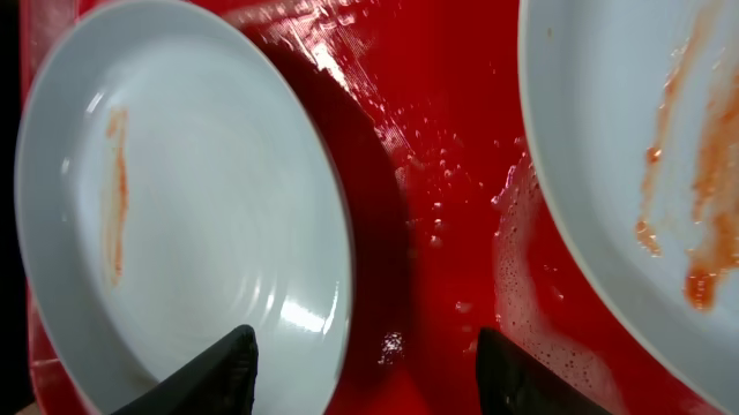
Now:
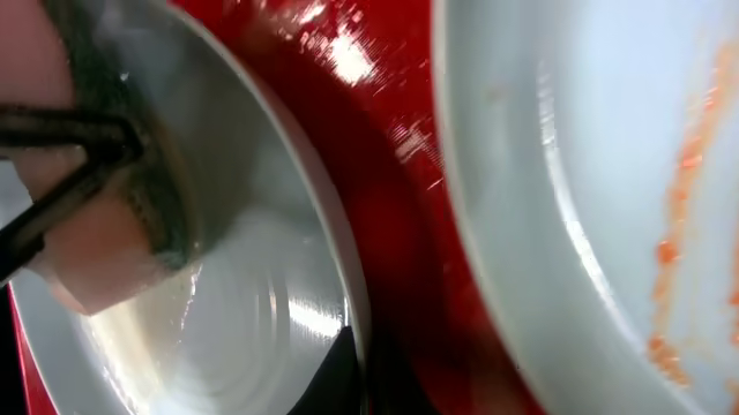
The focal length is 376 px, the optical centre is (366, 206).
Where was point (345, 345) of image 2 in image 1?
on the gripper
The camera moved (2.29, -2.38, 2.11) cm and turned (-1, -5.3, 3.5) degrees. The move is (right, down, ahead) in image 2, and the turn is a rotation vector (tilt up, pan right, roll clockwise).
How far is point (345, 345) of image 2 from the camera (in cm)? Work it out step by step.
In image 1: it moves with the camera, so can't triangulate
Estimated depth ~ 8.0 cm
